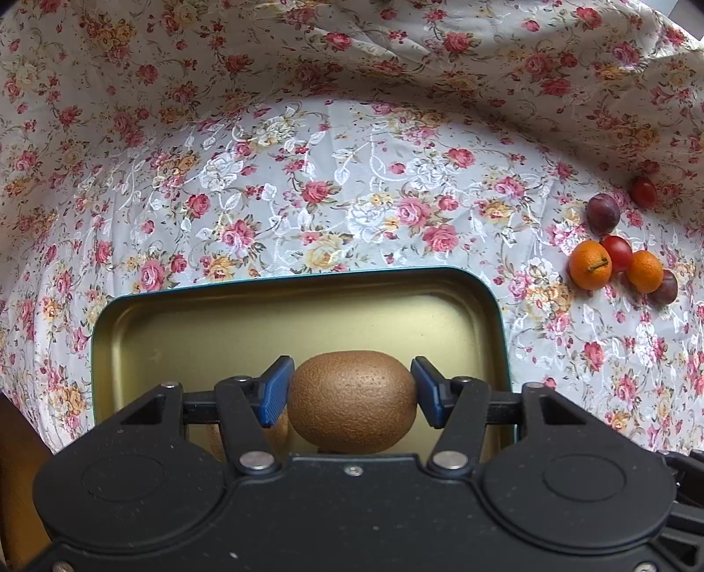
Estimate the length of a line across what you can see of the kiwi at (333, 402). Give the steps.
True span ≈ 5.1 cm
Edges: (287, 402), (416, 402)
Span in pixels = 416 - 287 = 129 px
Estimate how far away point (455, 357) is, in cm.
23.1
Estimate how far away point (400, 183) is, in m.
0.272
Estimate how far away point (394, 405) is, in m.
0.119
